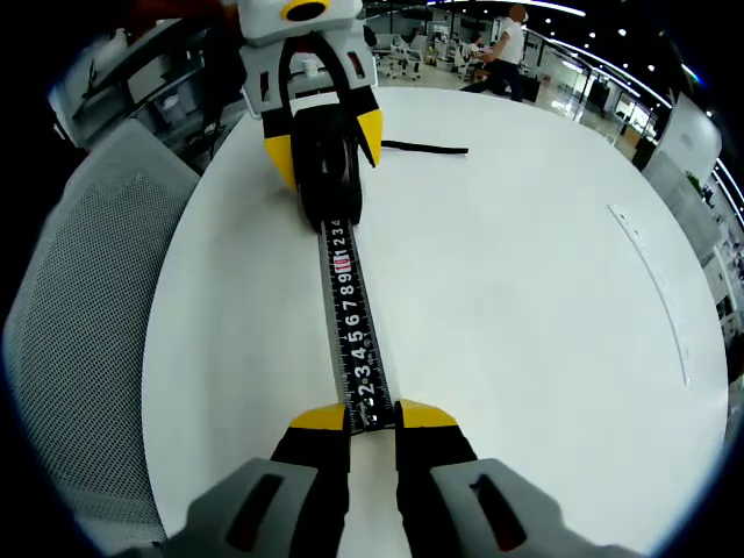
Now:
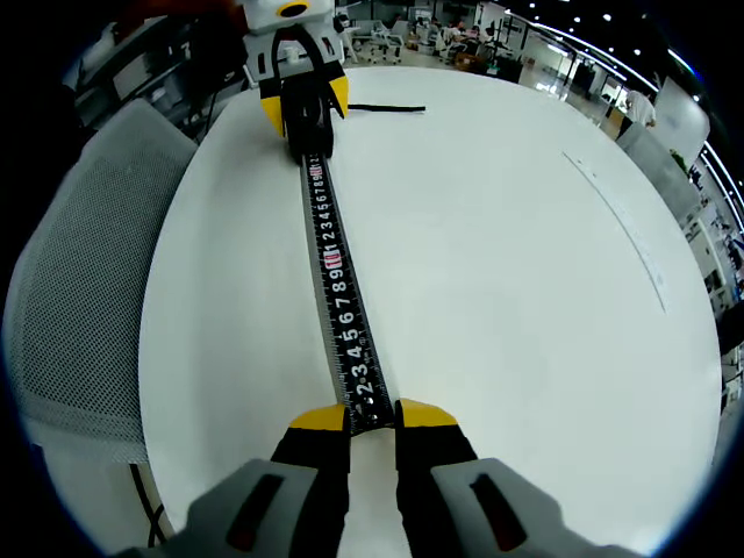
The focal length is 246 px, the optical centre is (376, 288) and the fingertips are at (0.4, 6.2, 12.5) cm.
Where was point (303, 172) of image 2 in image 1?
[322, 239]
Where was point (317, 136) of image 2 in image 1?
[342, 198]
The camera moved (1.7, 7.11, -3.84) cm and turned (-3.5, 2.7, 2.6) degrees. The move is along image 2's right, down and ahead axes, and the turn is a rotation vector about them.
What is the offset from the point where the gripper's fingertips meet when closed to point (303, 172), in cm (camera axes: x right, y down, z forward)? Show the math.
Same point in image 1: (322, 239)
Lens distortion: too large to triangulate
Estimated depth ≈ 20.1 cm
Right of the camera ≈ -6.6 cm
Down from the camera ≈ -10.6 cm
From the fingertips = (right, down, depth) − fingertips = (-6.6, -10.6, 20.1) − (0.4, 6.2, 12.5) = (-7.0, -16.8, 7.6) cm
Between the fingers? no
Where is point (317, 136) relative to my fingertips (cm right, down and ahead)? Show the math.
Same point in image 1: (342, 198)
Lens distortion: too large to triangulate
Estimated depth ≈ 19.6 cm
Right of the camera ≈ -5.5 cm
Down from the camera ≈ -14.3 cm
From the fingertips = (right, down, depth) − fingertips = (-5.5, -14.3, 19.6) − (0.4, 6.2, 12.5) = (-5.9, -20.5, 7.1) cm
Between the fingers? no
